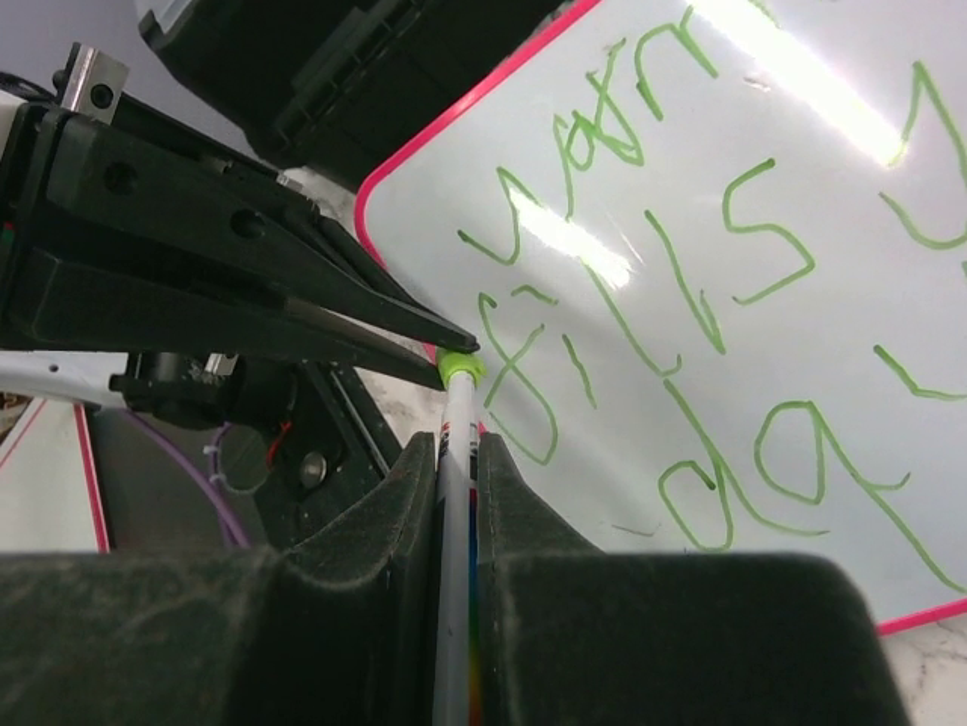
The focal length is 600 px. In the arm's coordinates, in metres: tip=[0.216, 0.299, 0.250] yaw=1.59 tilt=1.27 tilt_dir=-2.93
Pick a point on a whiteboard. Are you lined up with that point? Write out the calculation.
Whiteboard: pixel (689, 218)
Spot straight below the gripper: (653, 504)
Error right in the image ~ 0.044 m
Error up in the image ~ 0.108 m
Image right, in the arm's axes = (cos(yaw), sin(yaw)) = (cos(1.59), sin(1.59)) = (-0.019, 1.000)
Image up, in the arm's axes = (-sin(yaw), cos(yaw)) = (-1.000, -0.019)
Move = error right * image right + error up * image up = 0.044 * (-0.019, 1.000) + 0.108 * (-1.000, -0.019) = (-0.109, 0.042) m
Target = tip + move = (0.216, 0.299) + (-0.109, 0.042) = (0.107, 0.341) m
Length of the move = sqrt((-0.109)**2 + 0.042**2) = 0.117 m
Lined up (within 0.02 m)? 0.117 >= 0.02, so no
